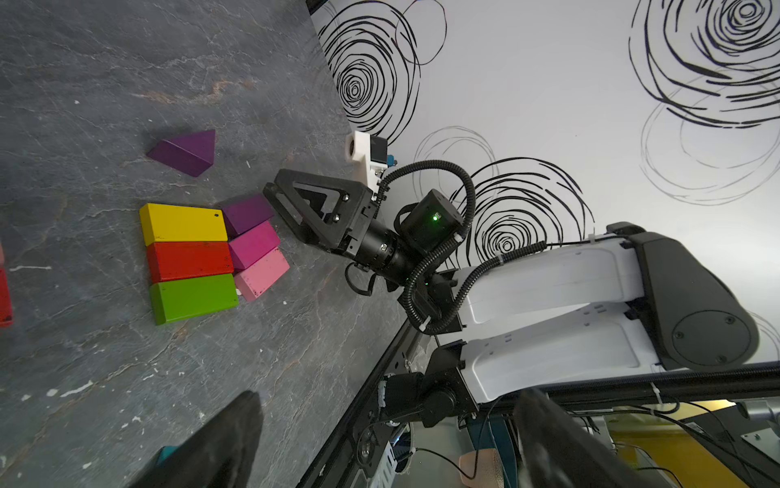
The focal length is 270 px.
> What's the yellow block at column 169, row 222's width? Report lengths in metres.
Best guess: 0.029 metres.
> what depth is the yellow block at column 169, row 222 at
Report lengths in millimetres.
Estimated at 225 millimetres.
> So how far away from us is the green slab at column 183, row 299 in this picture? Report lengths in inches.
Roughly 8.6 inches.
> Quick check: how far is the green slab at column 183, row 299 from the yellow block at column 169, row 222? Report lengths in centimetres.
6.1 centimetres
